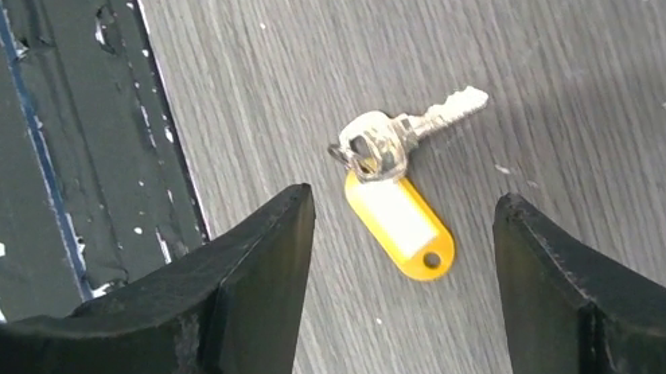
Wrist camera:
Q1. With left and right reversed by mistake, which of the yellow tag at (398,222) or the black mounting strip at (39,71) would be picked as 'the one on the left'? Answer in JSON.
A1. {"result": "the yellow tag"}

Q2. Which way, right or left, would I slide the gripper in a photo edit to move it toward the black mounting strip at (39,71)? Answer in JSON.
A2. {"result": "left"}

